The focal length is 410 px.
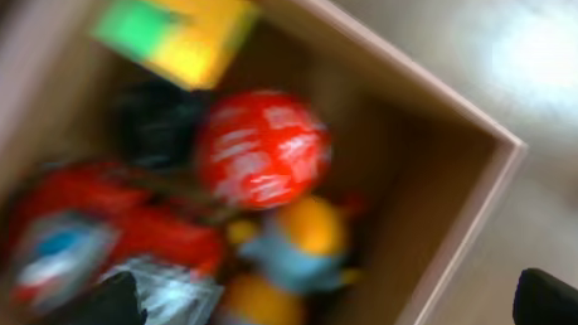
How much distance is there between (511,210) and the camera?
11.46 inches

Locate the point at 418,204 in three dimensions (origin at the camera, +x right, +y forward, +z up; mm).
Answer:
(71, 220, -23)

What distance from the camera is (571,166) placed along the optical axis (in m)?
0.292

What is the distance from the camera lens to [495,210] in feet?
0.950

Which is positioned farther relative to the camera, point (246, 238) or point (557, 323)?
point (246, 238)

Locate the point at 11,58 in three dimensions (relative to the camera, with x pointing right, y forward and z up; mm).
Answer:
(-96, 151, 36)

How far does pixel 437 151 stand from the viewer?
23.0cm

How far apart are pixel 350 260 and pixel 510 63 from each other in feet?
0.580

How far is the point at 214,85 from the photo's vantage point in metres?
0.248

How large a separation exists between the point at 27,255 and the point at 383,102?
0.203 meters

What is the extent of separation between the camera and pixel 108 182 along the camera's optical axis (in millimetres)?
215

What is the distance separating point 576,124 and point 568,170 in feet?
0.118

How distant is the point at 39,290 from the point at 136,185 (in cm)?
6.2

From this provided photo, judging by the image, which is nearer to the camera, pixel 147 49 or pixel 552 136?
pixel 147 49

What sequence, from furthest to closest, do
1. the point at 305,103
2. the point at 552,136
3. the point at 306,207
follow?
the point at 552,136, the point at 305,103, the point at 306,207

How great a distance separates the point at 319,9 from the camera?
15.8 centimetres

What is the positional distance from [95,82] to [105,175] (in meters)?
0.058

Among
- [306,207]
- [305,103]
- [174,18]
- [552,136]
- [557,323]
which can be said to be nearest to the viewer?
[557,323]

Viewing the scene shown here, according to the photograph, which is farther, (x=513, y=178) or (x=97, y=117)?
(x=513, y=178)

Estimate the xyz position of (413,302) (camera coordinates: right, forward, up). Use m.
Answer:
(0.056, 0.179, -0.062)

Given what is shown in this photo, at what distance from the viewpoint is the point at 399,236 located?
0.729 ft

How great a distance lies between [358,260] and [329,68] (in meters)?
0.121

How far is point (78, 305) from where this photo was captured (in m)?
0.081
